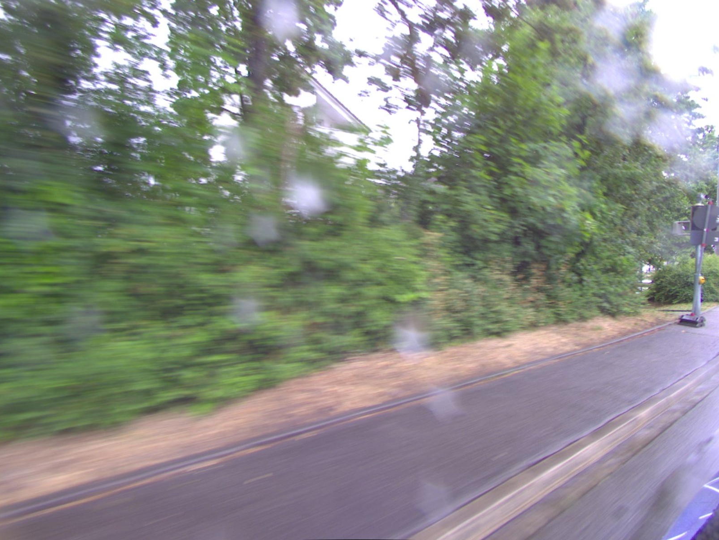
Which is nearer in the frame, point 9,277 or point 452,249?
point 9,277

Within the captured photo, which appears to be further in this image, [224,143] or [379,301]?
[379,301]

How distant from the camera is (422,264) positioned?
6006 millimetres

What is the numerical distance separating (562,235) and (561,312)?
139 centimetres

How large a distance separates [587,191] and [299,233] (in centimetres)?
577

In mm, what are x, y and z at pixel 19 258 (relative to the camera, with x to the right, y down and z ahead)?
(-2458, -82, 3227)

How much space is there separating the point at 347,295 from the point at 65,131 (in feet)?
9.59

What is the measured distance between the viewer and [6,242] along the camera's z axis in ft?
10.4

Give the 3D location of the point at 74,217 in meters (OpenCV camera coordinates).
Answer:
(-2.14, -0.38, 3.36)

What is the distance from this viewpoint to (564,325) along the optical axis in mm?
8388

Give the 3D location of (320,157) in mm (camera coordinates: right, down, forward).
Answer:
(-448, -1257, 5191)

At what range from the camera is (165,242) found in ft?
11.7

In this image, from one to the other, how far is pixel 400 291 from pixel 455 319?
1.04 m

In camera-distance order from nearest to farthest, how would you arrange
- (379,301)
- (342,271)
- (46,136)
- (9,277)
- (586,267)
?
(9,277), (46,136), (342,271), (379,301), (586,267)

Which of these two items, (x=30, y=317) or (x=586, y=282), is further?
(x=586, y=282)

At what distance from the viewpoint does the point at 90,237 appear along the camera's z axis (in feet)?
11.9

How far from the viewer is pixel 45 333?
3.33 meters

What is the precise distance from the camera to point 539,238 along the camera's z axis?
25.6 feet

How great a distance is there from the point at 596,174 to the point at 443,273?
6212 millimetres

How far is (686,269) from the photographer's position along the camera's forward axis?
1936 centimetres

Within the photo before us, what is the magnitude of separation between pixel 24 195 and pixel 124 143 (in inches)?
35.9

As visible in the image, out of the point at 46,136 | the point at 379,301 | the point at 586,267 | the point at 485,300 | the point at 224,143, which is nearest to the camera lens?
the point at 46,136

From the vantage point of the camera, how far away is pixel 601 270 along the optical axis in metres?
9.22
